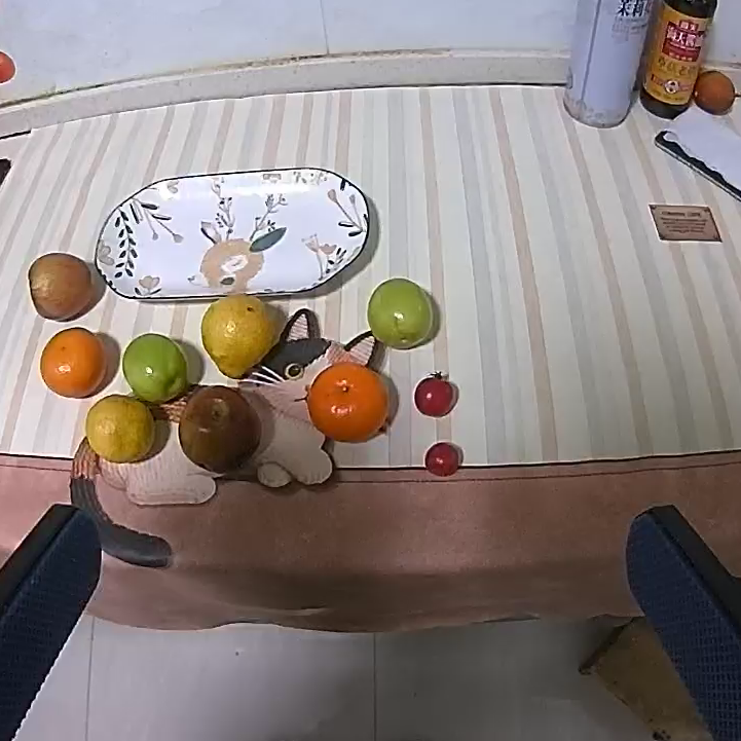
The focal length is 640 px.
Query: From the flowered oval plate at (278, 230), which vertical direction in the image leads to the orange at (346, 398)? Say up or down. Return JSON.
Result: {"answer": "down"}
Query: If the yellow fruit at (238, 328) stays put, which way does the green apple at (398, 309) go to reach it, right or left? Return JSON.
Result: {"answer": "left"}
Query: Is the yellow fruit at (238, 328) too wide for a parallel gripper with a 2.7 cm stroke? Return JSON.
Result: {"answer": true}
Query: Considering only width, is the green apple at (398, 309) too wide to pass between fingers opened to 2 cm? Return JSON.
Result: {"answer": true}
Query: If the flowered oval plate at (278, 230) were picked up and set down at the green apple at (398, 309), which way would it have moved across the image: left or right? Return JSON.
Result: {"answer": "right"}
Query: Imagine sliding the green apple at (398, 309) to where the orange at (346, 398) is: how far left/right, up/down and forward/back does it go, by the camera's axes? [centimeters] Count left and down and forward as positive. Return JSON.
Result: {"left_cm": 4.1, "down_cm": 6.8, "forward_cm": -4.0}
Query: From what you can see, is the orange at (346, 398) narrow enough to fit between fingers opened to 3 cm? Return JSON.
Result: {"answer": false}
